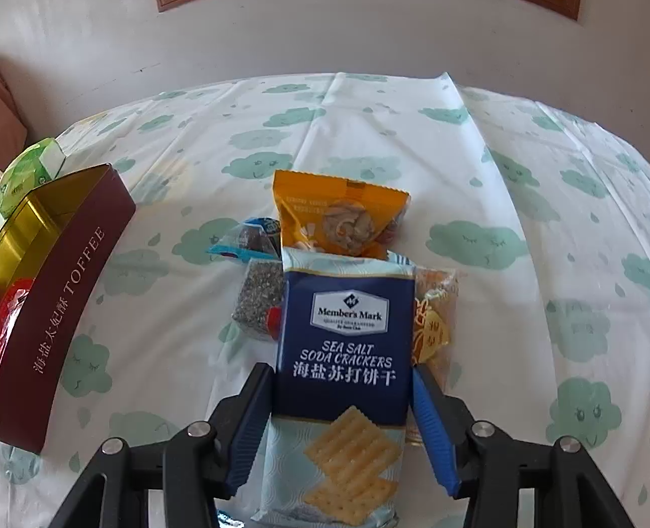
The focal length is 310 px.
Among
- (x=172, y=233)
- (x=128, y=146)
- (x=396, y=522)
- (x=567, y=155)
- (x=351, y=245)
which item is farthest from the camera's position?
(x=128, y=146)

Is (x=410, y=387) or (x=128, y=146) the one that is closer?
(x=410, y=387)

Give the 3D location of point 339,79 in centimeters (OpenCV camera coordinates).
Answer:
(1.9, -27.8, 40.6)

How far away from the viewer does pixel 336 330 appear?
0.380ft

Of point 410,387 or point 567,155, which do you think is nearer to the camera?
point 410,387

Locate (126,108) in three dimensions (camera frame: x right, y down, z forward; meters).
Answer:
(-0.419, -0.335, 0.492)

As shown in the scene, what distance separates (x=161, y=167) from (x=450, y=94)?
369mm

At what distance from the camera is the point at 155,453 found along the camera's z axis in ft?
0.211

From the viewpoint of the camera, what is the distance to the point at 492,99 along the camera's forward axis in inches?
14.39

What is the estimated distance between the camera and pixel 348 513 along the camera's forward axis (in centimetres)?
8.9

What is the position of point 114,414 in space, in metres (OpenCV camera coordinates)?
(-0.123, 0.084, 0.133)

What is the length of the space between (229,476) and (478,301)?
15.6 cm

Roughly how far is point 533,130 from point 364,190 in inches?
12.74

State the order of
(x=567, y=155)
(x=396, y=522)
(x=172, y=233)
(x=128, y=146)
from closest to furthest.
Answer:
1. (x=396, y=522)
2. (x=172, y=233)
3. (x=567, y=155)
4. (x=128, y=146)

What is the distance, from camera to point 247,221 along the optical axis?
0.175 m

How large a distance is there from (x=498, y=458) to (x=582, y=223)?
248mm

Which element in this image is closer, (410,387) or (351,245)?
(410,387)

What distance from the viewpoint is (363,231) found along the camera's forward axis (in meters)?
0.161

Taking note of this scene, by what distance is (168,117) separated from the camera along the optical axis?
1.275ft

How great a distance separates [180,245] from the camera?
20.9 cm

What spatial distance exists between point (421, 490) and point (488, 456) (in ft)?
0.229

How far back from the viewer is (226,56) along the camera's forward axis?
3.183ft

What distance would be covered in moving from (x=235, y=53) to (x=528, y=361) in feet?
4.208
